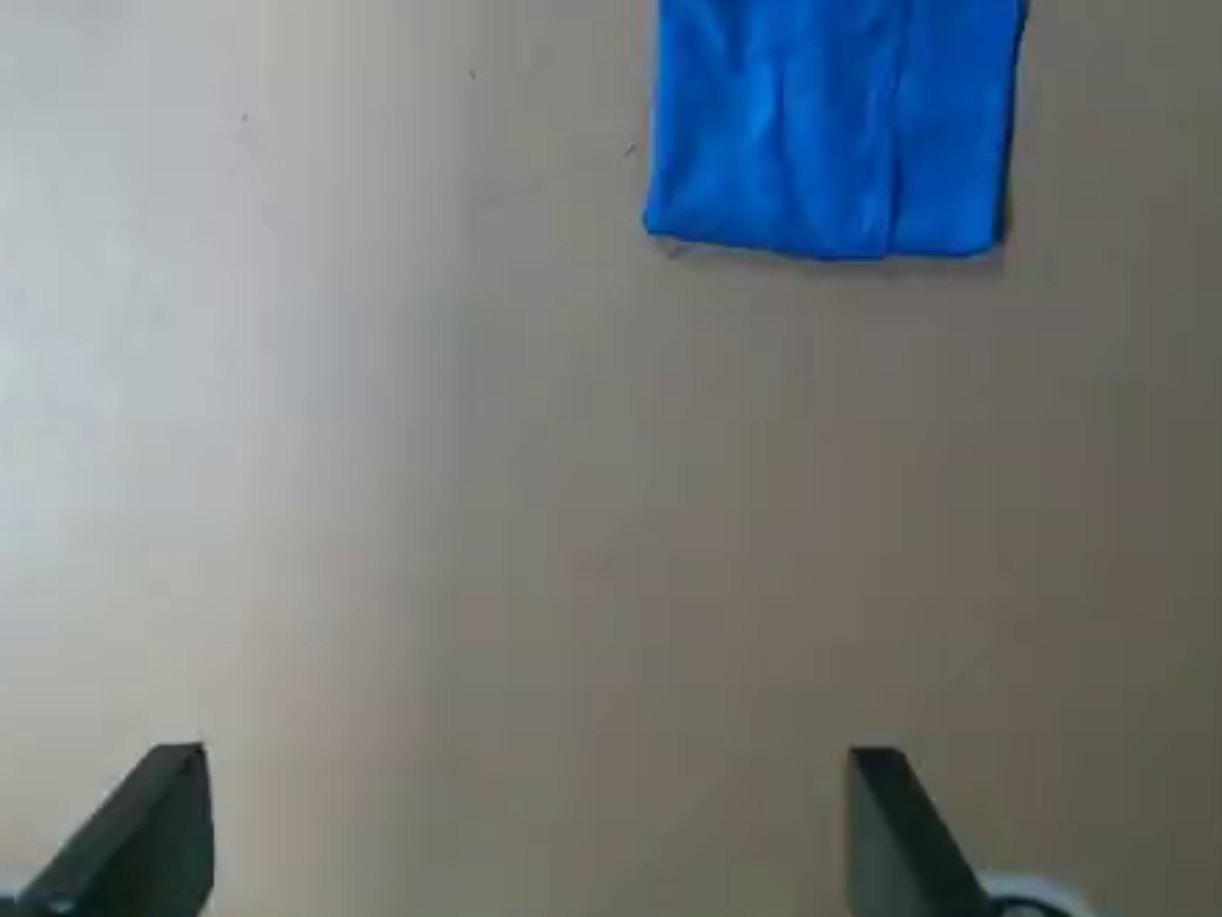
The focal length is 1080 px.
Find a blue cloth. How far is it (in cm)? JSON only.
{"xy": [834, 68], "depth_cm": 50.4}
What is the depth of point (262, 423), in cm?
56.6
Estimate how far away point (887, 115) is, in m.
0.512
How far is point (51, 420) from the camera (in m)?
0.569
